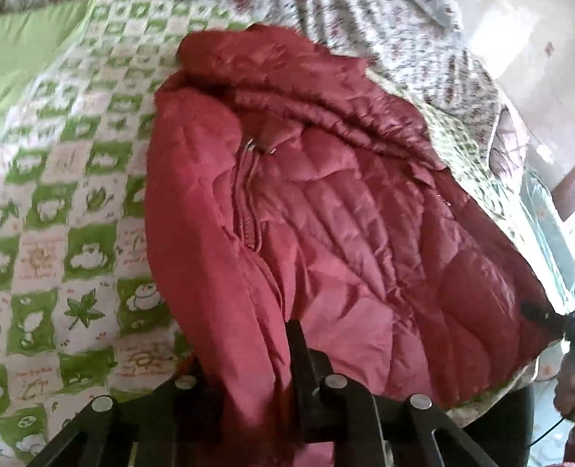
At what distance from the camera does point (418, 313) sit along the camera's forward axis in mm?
239

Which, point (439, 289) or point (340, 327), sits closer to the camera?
point (340, 327)

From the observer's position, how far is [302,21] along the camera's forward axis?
1.669 ft

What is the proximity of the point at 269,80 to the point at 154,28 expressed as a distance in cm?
33.1

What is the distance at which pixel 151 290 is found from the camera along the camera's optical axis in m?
0.17

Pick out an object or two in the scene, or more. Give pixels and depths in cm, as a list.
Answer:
- red quilted puffer jacket [319, 214]: 23.7 cm
- green-and-white patterned bedspread [38, 241]: 14.3 cm

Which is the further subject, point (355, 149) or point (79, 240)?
point (355, 149)

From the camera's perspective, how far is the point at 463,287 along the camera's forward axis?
26.1 cm

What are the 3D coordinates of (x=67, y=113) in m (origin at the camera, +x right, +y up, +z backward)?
(-0.228, 0.136, -0.209)

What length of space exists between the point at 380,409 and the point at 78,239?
0.21 meters

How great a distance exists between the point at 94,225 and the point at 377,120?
13.98 inches

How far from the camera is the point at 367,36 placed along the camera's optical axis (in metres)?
0.56

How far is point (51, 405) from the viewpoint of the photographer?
0.305 feet

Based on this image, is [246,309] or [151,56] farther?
[151,56]

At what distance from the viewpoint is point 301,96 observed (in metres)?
0.30

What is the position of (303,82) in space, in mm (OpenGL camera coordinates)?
(23, 181, -301)

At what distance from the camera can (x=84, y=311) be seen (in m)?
0.14

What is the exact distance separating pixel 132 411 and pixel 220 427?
27 millimetres
